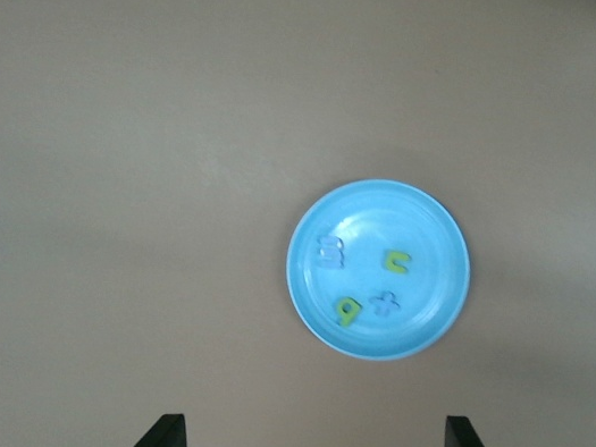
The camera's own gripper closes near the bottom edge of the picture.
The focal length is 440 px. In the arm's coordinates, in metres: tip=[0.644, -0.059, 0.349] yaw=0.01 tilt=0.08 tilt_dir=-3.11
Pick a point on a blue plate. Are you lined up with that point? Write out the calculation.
Blue plate: pixel (378, 264)
Going straight down, the gripper lands at: (359, 301)
Offset right in the picture ≈ 0.022 m
Offset up in the picture ≈ 0.042 m
Picture right, in the arm's axes = (cos(yaw), sin(yaw)) = (cos(0.01), sin(0.01)) = (1.000, 0.010)
Picture up, in the arm's axes = (-sin(yaw), cos(yaw)) = (-0.010, 1.000)
Move = offset right × picture right + offset up × picture up = 0.022 × (1.000, 0.010) + 0.042 × (-0.010, 1.000) = (0.022, 0.042) m
Target = tip + move = (0.644, -0.059) + (0.022, 0.042) = (0.666, -0.017) m
Length of the move = √(0.022² + 0.042²) = 0.047 m
Lined up (within 0.02 m)? 0.047 ≥ 0.02, so no
